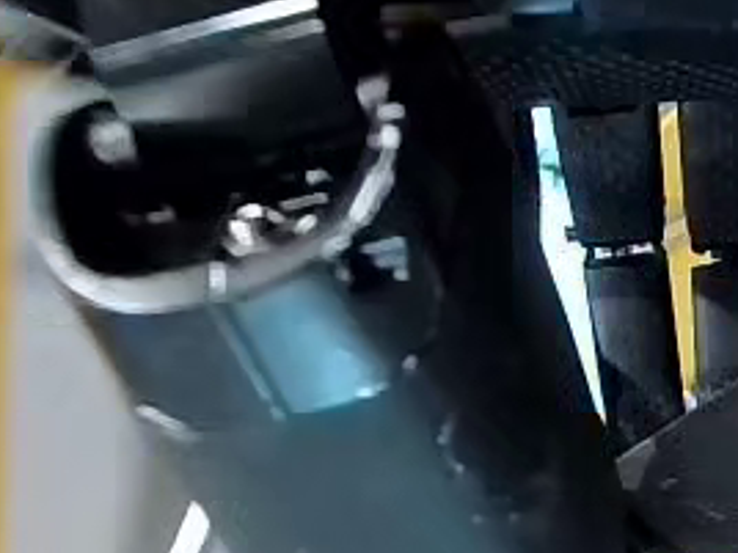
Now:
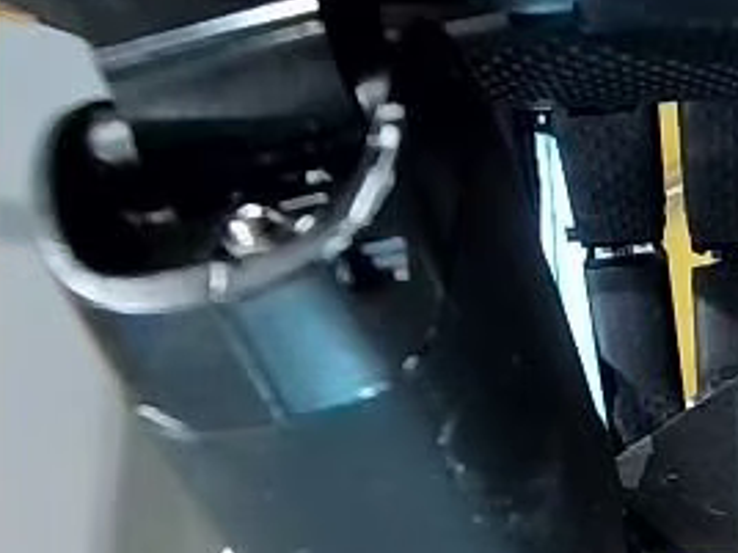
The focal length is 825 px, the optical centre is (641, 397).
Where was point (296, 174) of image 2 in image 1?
on the gripper
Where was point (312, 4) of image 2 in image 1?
on the gripper
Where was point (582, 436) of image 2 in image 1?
on the gripper
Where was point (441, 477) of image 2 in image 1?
on the gripper
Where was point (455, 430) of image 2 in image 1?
on the gripper
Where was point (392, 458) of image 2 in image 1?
on the gripper
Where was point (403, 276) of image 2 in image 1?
on the gripper
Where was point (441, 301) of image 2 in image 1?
on the gripper
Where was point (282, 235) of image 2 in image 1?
on the gripper
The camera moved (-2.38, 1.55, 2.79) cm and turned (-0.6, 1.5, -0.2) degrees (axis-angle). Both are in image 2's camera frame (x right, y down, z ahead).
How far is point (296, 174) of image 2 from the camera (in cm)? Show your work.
Match in image 1: it moves with the camera, so can't triangulate
Depth ≈ 5.5 cm
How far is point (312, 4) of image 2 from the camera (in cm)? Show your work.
Match in image 1: it moves with the camera, so can't triangulate
Depth ≈ 5.0 cm
